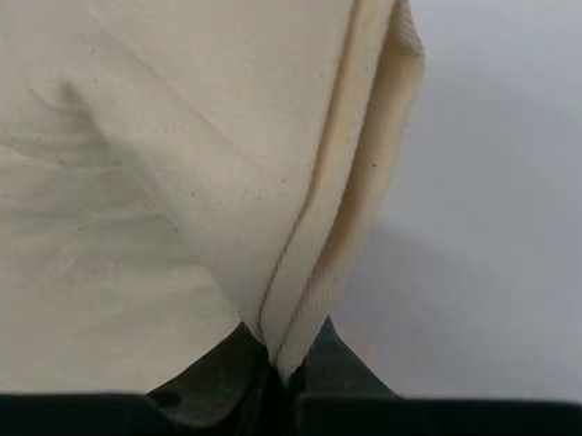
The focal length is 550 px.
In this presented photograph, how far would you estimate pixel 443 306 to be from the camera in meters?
0.313

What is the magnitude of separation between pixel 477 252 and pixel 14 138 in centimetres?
24.8

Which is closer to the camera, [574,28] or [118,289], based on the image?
[118,289]

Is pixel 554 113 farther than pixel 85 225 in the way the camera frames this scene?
Yes

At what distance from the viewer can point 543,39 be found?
0.326 metres

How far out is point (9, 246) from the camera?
0.183 meters

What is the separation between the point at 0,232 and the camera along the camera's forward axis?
182 mm

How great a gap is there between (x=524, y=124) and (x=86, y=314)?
26.5 cm

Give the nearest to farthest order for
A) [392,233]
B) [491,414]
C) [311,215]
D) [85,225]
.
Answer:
[491,414] → [311,215] → [85,225] → [392,233]

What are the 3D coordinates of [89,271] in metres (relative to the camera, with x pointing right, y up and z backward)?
(-0.066, -0.018, -0.182)

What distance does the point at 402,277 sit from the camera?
31.1cm

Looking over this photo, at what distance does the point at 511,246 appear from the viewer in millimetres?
319

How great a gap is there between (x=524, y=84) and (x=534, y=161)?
47 mm

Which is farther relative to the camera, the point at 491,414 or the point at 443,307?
the point at 443,307

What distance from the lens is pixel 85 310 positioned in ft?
0.612

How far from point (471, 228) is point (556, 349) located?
0.090 meters

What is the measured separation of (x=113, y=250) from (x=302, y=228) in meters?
0.098

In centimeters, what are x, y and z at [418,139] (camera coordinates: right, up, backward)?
(7.4, 4.5, -31.6)

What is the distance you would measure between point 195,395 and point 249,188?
0.041 m

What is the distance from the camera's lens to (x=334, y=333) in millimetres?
109

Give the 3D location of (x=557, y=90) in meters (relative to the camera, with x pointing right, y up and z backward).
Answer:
(0.162, 0.077, -0.326)

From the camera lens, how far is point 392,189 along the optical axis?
1.025 feet

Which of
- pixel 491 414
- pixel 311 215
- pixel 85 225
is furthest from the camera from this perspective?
pixel 85 225
